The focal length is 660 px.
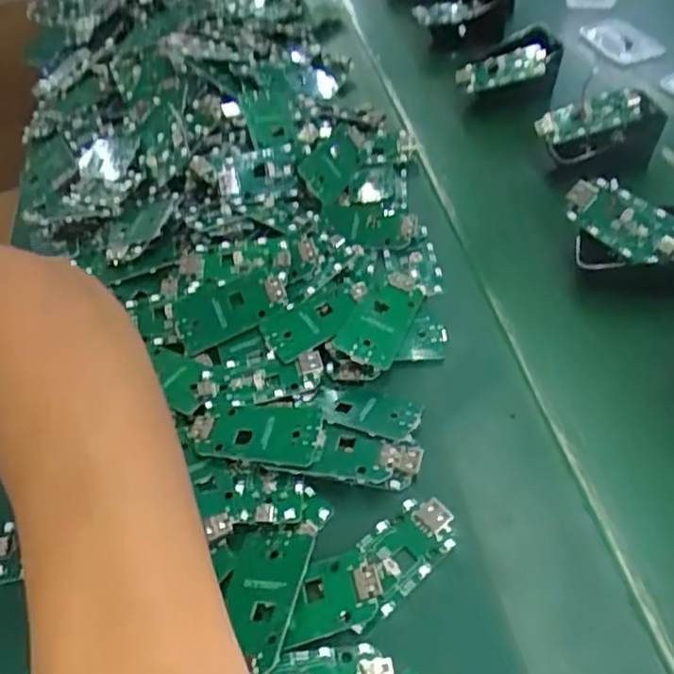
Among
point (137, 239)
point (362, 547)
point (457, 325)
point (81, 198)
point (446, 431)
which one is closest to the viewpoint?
point (362, 547)

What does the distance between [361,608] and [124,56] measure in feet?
1.527

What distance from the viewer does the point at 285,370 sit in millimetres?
342

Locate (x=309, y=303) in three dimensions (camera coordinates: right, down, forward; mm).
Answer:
(-16, -19, 367)

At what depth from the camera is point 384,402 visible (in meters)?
0.324

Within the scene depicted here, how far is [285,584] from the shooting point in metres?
0.269

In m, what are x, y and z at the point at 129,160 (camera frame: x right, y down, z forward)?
(-0.138, -0.117, 0.438)

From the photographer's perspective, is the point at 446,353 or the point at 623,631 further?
the point at 446,353

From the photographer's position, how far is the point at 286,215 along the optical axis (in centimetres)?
41.0

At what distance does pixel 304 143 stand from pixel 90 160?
0.166 metres

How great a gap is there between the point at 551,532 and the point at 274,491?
0.122m

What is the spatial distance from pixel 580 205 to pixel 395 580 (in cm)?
23.1

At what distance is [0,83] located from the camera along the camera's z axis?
77.4cm

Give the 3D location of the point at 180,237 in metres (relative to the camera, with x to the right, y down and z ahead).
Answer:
(-0.097, -0.062, 0.406)

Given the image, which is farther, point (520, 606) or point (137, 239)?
point (137, 239)

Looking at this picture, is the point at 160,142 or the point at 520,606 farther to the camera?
the point at 160,142

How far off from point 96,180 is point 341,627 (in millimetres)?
338

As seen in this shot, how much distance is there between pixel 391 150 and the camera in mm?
445

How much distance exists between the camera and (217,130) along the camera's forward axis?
1.424 ft

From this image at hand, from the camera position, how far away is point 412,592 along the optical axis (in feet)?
0.883

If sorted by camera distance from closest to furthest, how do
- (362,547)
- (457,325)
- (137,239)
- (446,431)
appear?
(362,547)
(446,431)
(457,325)
(137,239)

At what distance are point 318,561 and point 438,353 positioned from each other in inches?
4.89

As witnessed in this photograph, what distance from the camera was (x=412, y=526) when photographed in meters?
0.285
